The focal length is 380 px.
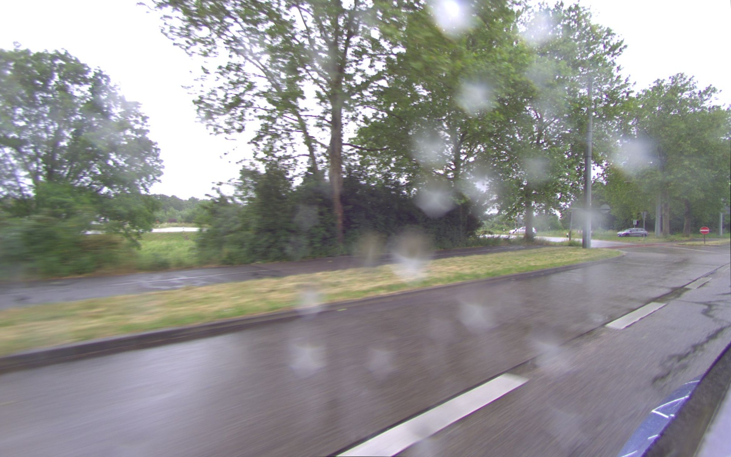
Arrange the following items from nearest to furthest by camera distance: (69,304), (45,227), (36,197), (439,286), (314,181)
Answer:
(69,304)
(439,286)
(45,227)
(314,181)
(36,197)

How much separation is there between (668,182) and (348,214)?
42370 mm

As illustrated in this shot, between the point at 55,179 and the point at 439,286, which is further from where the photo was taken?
the point at 55,179

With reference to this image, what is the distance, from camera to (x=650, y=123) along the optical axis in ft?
145

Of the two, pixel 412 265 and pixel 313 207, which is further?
pixel 313 207

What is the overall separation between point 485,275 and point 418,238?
410 inches

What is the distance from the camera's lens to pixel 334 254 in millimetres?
15939

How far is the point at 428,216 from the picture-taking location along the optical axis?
2262 cm

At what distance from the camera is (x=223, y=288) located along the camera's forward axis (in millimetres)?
8307

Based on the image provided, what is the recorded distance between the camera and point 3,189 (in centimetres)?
3531

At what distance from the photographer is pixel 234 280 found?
9.10 m

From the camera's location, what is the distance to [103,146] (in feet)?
130

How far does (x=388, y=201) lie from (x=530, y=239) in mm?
18596

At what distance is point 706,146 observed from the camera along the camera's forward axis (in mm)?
36873

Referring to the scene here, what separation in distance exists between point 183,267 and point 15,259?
12.6 ft

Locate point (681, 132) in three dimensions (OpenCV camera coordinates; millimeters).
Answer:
(32437, -8874, 38210)

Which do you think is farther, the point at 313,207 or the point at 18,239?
the point at 313,207

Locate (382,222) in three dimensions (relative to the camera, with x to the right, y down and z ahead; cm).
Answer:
(108, -10, 1880)

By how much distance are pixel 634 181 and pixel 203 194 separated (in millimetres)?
45386

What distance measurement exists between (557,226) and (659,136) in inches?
1358

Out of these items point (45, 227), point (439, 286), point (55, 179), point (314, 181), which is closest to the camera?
point (439, 286)

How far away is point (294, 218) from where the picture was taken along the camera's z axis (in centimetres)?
1541

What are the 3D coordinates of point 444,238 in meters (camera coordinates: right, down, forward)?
(5.21, 0.86, 23.52)
